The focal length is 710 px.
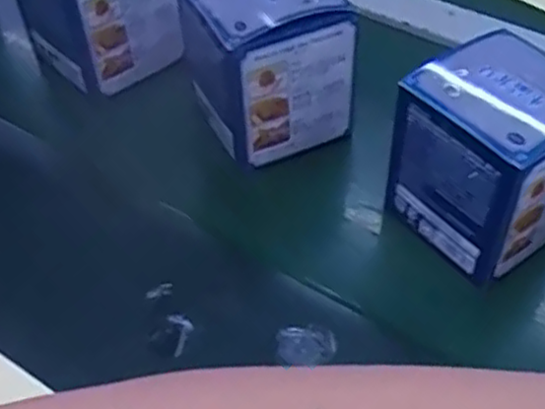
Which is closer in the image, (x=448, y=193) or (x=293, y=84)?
(x=448, y=193)

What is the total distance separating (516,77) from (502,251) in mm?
89

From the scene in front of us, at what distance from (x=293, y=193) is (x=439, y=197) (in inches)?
5.20

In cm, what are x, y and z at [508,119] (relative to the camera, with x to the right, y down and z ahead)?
(11.0, -4.0, 32.9)

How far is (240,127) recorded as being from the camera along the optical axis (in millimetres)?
423

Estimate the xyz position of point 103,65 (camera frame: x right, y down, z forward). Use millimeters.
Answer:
(-112, -92, 487)

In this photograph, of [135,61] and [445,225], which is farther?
[135,61]

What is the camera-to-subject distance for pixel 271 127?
43.4 cm

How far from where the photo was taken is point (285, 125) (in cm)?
43.7

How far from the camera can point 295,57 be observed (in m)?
0.407

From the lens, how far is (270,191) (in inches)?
18.70

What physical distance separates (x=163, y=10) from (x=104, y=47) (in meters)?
0.051

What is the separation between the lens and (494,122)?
1.091 ft

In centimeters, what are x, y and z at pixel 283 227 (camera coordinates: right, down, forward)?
(0.8, 1.6, 50.1)

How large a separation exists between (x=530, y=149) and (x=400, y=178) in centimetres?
9.1

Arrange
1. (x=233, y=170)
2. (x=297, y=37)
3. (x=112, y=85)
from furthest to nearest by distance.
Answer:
1. (x=112, y=85)
2. (x=233, y=170)
3. (x=297, y=37)

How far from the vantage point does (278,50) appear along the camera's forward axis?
398mm

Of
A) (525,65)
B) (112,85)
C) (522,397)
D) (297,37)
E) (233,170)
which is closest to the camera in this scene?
(522,397)

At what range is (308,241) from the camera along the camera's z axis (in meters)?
0.514

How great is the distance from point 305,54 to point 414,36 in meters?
0.075

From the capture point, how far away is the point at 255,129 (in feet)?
1.404

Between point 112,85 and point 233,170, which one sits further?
point 112,85

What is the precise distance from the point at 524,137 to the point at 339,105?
147 millimetres
